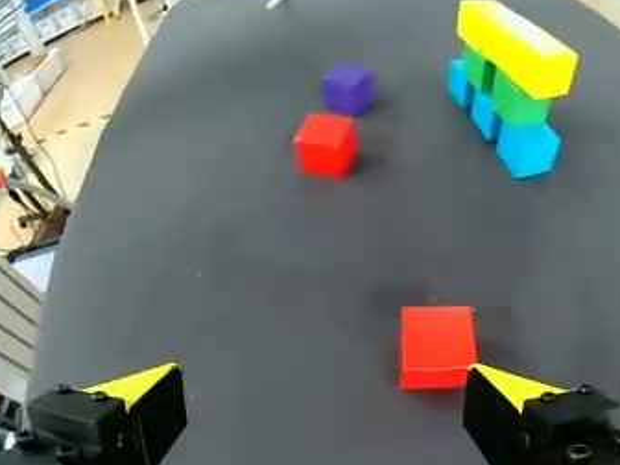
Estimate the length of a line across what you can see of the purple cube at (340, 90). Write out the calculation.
Actual size ≈ 4.4 cm
Edge pixels: (321, 90), (377, 90)
Size in pixels = 377 - 321 = 56 px
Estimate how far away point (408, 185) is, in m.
0.246
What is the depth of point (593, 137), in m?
0.261
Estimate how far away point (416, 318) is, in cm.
15.8
